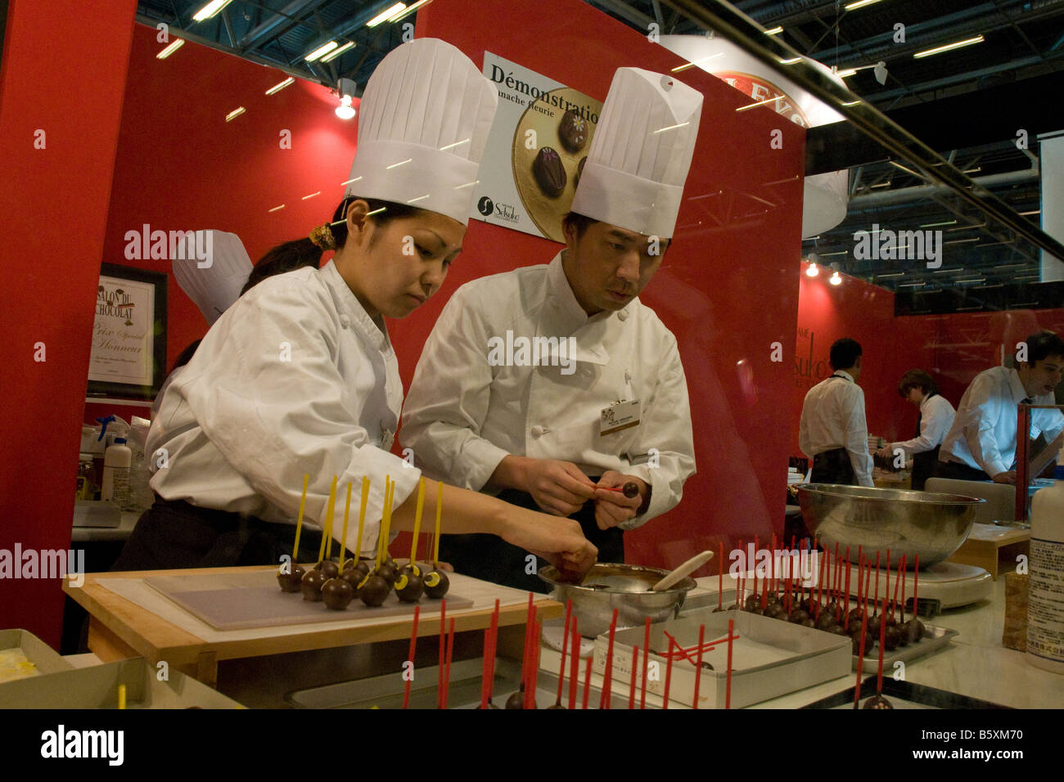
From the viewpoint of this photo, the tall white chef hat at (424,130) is one hundred fifty-three centimetres away.
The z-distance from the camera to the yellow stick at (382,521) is one hundred twenty-seven centimetres.
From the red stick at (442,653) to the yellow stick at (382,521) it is twenty-six centimetres.
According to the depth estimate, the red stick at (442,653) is one hundred five centimetres from the camera.
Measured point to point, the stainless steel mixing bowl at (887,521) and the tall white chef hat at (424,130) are ninety-nine centimetres apart.
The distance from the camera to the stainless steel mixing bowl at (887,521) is one hundred sixty-nine centimetres.
